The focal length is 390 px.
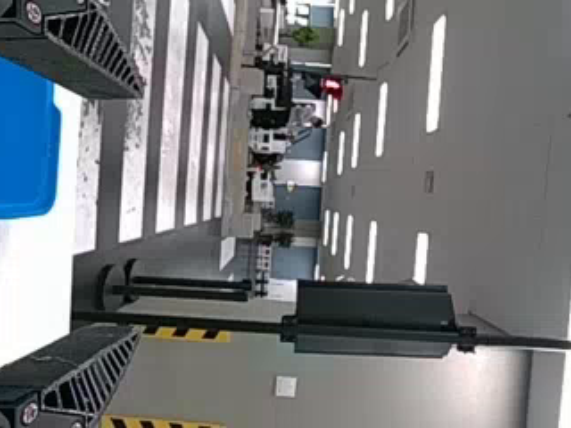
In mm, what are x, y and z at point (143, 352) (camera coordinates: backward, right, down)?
(-2333, -860, 840)

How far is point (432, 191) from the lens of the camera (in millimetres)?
4081

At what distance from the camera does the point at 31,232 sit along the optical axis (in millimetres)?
493

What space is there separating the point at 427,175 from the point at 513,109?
1558 millimetres

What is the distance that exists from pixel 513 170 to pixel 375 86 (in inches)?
181.00

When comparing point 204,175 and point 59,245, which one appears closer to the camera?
point 59,245

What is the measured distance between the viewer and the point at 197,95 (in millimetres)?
4203

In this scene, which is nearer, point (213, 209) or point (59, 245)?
point (59, 245)

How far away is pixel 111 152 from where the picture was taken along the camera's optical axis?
2.289 metres

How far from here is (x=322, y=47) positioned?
33.331ft

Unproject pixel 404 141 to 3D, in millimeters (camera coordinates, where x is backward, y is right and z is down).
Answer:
(-5177, 1590, -972)

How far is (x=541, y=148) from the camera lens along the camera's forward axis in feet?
7.925

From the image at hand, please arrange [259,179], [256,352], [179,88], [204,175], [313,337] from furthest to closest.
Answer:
[259,179], [204,175], [179,88], [256,352], [313,337]

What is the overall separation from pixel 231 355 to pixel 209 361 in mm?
134

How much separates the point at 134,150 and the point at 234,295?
120.4 centimetres

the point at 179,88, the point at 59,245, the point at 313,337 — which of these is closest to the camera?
the point at 59,245

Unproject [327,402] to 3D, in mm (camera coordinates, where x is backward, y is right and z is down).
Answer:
(-2355, 255, 1151)

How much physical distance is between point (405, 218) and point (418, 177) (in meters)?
0.595

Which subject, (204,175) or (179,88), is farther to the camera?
(204,175)

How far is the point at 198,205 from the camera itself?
15.361ft

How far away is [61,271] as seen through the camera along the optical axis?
0.572 metres

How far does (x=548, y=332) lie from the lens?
88.90 inches

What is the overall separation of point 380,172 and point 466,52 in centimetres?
285.9
